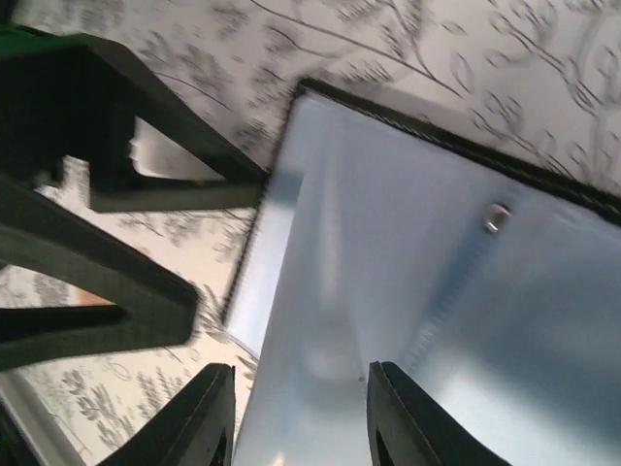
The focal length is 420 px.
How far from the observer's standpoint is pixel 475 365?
4.66 inches

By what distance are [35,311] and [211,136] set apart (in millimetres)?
79

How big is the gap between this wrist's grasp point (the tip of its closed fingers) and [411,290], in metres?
0.049

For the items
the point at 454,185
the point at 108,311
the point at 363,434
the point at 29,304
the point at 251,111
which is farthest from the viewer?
the point at 29,304

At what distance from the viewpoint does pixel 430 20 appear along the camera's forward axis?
12.1 centimetres

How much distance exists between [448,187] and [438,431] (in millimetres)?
75

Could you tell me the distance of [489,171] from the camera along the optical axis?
11.4 centimetres

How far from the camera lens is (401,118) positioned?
0.128 meters

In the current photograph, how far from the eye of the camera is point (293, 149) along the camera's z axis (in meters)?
0.152

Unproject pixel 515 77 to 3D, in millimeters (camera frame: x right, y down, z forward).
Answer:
(53, -40, 109)

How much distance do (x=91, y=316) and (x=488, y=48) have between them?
0.122 m

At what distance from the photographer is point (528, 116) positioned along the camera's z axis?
0.355 feet

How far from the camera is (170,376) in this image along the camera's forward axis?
207mm

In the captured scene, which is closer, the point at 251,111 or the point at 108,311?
the point at 108,311

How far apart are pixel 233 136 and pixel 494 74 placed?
0.099 metres

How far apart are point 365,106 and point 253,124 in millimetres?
49

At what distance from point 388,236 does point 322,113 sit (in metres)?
0.048

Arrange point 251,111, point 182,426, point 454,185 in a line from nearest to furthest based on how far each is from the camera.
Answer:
point 182,426 → point 454,185 → point 251,111

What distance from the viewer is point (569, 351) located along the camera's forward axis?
10.5cm

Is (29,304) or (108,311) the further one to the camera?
(29,304)

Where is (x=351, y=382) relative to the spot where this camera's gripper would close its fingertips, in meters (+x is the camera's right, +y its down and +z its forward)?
(0.015, 0.017, 0.048)

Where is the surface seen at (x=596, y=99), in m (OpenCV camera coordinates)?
(0.067, -0.031, 0.100)

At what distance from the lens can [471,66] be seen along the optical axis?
11.5 centimetres

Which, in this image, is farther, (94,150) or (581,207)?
(94,150)

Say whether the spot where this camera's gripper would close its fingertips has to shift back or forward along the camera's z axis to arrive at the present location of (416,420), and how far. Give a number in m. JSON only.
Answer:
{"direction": "back", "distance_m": 0.030}

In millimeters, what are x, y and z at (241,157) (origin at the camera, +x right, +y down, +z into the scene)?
(-25, -27, 152)

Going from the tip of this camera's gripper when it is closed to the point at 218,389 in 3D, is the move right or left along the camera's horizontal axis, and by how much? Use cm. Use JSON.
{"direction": "left", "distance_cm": 1.7}
